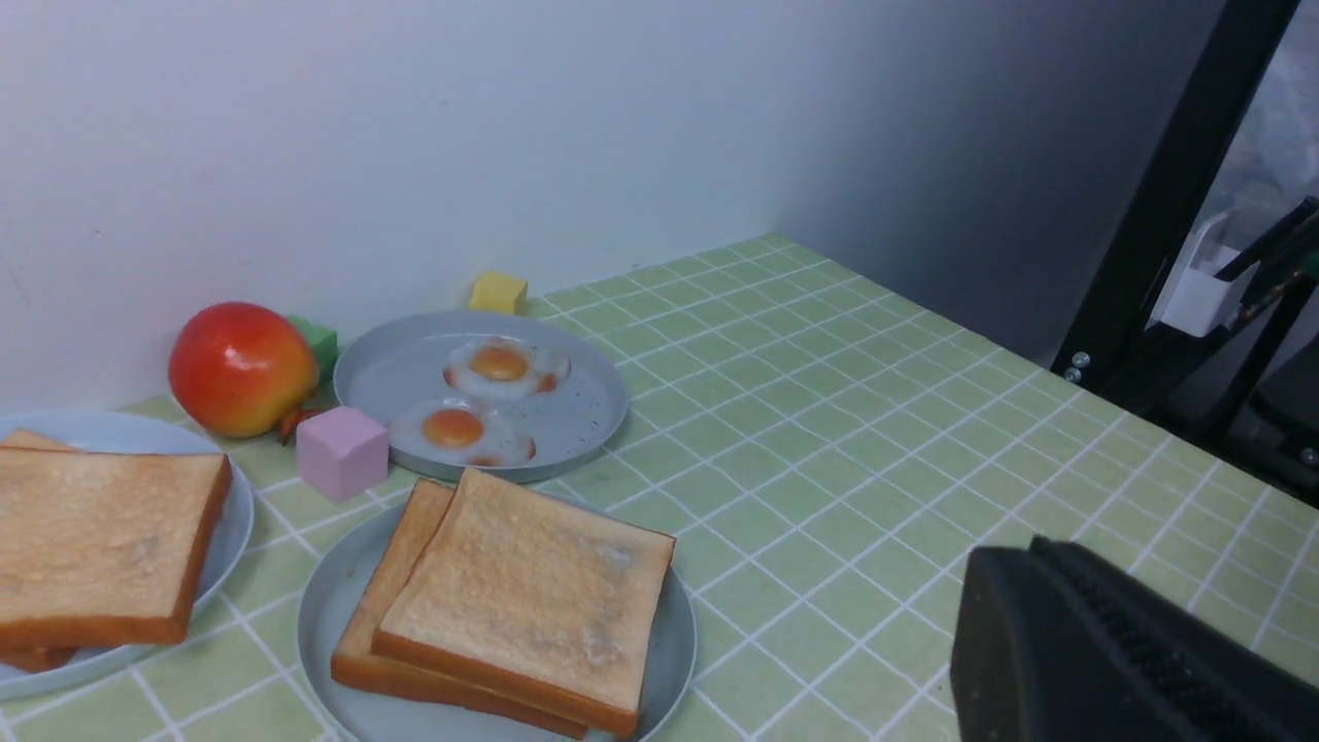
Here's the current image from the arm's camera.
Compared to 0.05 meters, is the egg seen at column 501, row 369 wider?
yes
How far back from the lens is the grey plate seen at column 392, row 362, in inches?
26.7 inches
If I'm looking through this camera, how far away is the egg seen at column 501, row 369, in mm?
693 millimeters
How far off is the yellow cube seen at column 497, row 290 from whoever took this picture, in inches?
29.1 inches
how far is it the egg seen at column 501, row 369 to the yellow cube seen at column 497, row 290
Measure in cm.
8.0 centimeters
